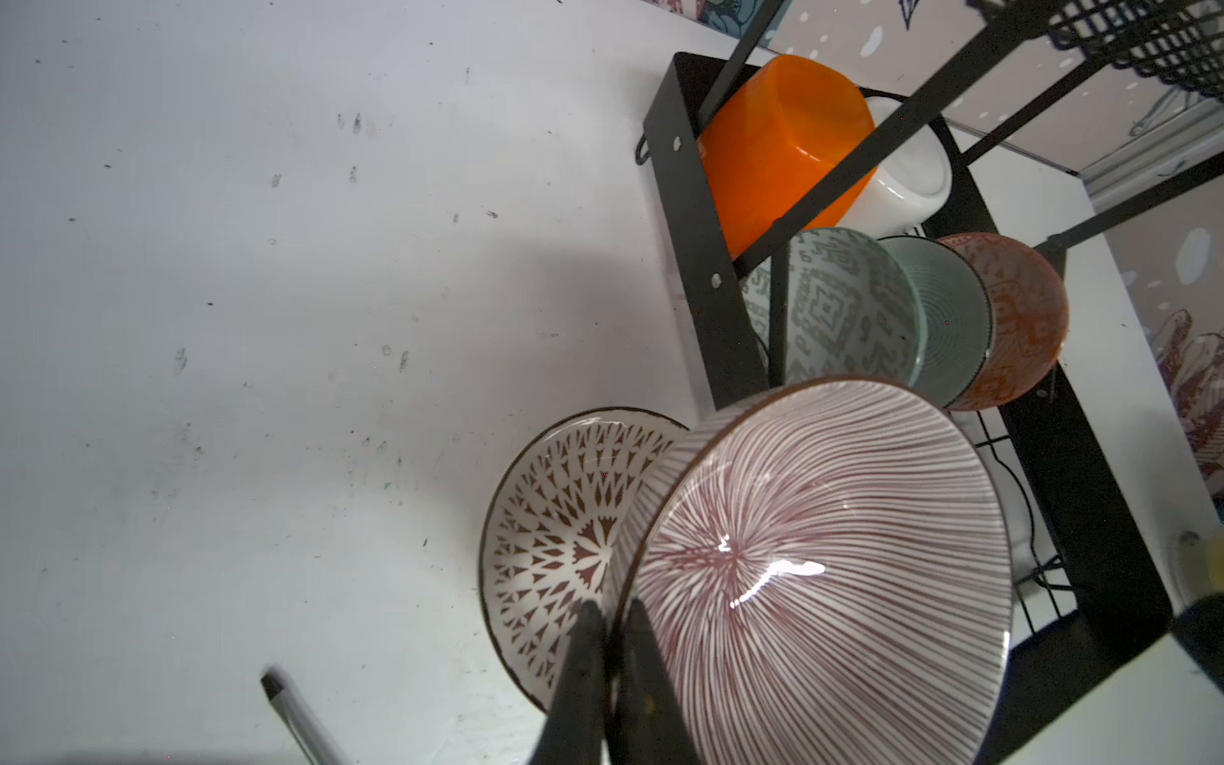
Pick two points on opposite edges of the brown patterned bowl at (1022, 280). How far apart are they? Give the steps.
True size ≈ 10.1 cm
Opposite edges: (1002, 236), (1011, 400)
Size in pixels = √((1011 - 1002)² + (400 - 236)²) = 164 px
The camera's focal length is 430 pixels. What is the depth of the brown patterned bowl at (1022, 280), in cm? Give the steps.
Distance from the camera = focal length · true size / size in pixels = 430 · 10.1 / 164 = 26.5 cm
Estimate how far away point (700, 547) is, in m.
0.137
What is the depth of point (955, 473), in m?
0.114
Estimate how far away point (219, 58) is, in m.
0.260
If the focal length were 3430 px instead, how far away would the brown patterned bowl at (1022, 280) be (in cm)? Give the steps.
Distance from the camera = focal length · true size / size in pixels = 3430 · 10.1 / 164 = 211.2 cm
